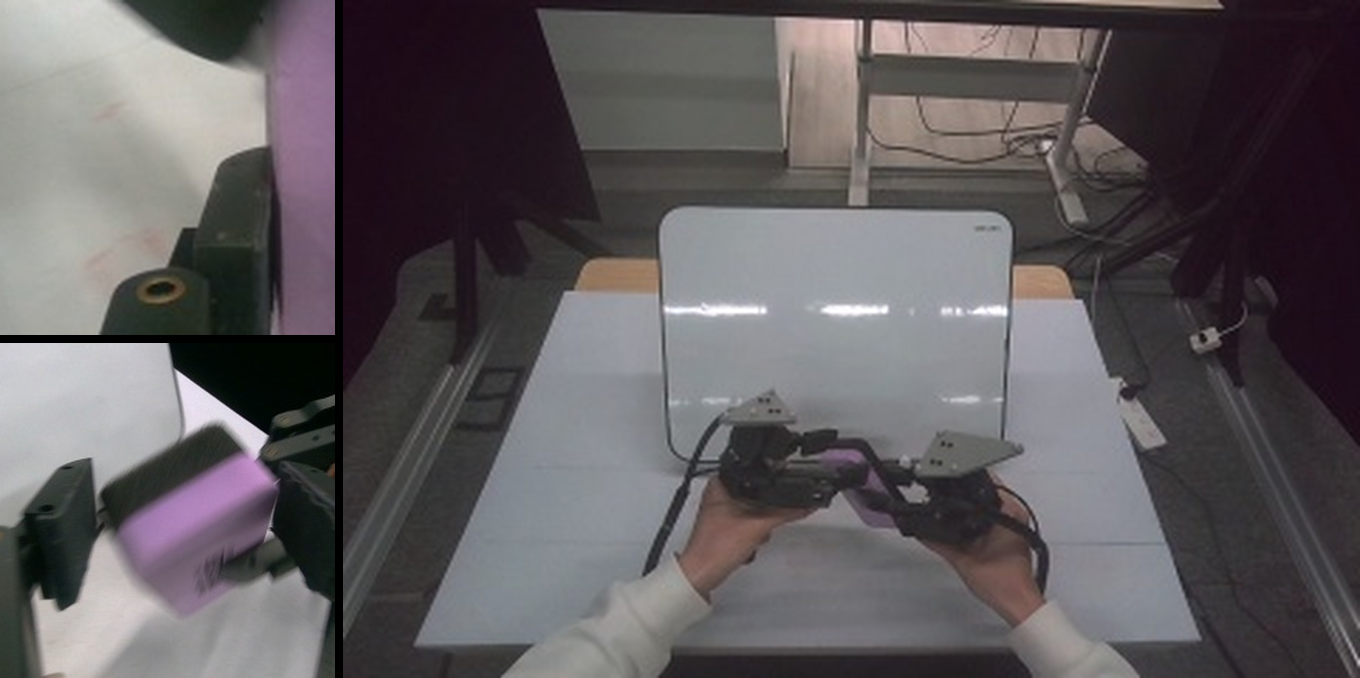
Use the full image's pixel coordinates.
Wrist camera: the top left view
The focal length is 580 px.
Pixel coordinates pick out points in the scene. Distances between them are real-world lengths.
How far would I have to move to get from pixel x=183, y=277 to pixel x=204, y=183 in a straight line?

171 millimeters

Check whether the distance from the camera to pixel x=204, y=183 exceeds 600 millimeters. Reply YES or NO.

NO

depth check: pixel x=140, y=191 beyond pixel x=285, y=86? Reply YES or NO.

YES

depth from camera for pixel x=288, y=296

87 millimeters

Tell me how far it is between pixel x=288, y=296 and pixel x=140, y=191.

162 millimeters

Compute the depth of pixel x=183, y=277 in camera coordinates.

73 millimeters

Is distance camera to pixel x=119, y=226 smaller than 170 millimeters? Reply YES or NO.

NO

